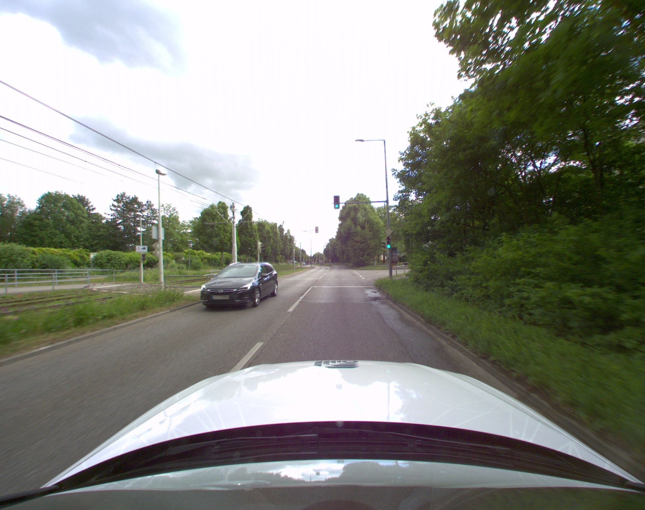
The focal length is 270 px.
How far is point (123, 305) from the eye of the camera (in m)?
7.36

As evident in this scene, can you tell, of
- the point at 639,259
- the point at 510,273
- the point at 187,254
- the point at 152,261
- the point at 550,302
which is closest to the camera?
the point at 639,259

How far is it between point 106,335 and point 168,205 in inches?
2884

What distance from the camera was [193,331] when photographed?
594 centimetres

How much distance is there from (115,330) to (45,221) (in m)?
84.7

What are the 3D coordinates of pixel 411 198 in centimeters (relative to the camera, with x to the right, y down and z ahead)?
(524, -328, 1549)

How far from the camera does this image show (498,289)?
222 inches

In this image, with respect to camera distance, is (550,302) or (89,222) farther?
(89,222)

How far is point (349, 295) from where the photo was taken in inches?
442

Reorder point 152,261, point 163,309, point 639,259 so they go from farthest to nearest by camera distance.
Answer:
1. point 152,261
2. point 163,309
3. point 639,259

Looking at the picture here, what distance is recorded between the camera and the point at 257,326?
6.32 m

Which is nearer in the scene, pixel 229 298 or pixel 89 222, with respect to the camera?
pixel 229 298

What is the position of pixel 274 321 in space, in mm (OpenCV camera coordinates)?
(-1194, 1643, 6722)

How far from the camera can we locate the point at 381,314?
7.63 metres

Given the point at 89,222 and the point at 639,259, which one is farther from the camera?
the point at 89,222

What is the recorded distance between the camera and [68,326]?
19.1 ft

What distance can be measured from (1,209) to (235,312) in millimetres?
101746

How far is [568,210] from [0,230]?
105 meters

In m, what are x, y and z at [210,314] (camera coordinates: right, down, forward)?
(-3.18, 1.70, 7.80)

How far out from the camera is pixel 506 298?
16.5 feet

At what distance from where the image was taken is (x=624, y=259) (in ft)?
10.6

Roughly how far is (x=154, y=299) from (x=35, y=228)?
8343 cm

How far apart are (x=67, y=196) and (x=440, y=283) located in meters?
93.8
